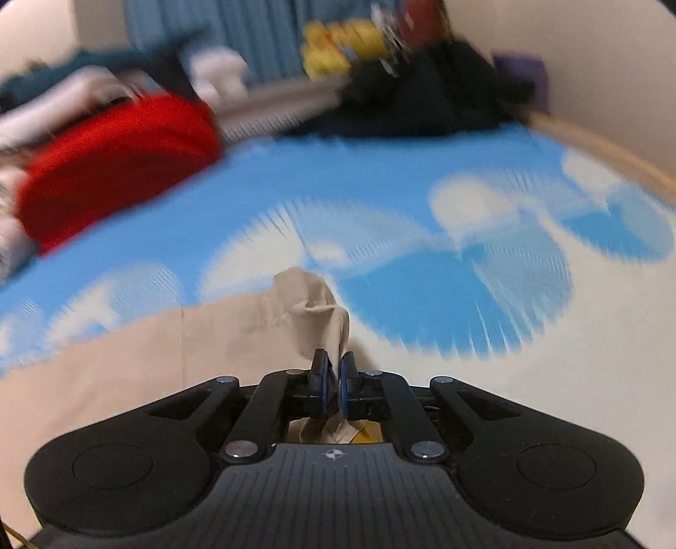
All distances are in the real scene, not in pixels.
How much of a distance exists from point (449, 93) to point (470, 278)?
0.587 m

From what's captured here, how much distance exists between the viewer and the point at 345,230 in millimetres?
403

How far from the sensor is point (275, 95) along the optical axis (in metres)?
1.009

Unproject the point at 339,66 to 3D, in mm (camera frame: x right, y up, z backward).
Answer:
(15, 826, -998)

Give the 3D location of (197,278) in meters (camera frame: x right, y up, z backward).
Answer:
(-0.179, 0.007, -0.384)

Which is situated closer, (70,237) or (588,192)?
(588,192)

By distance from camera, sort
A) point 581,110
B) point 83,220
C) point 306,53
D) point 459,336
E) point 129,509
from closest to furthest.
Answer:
point 129,509 → point 459,336 → point 83,220 → point 581,110 → point 306,53

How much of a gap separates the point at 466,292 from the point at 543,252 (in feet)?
0.413

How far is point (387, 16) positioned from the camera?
3.944ft

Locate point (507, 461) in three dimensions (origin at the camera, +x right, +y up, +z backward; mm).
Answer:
(34, -35, -49)

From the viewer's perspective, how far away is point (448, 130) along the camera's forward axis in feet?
2.051

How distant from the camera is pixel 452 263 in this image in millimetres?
317

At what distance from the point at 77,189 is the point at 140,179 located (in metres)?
0.174

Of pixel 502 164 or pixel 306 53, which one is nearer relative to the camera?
pixel 502 164

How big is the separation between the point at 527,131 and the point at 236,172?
74.7 cm

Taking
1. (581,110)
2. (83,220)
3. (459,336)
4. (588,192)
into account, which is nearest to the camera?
(459,336)

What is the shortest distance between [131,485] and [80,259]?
27.54 inches

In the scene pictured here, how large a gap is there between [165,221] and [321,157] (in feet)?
1.174

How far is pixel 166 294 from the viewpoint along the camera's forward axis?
36.8 centimetres

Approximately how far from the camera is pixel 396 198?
0.455 m

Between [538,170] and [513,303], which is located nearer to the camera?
[513,303]

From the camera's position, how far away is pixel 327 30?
40.63 inches

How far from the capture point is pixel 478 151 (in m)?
0.574
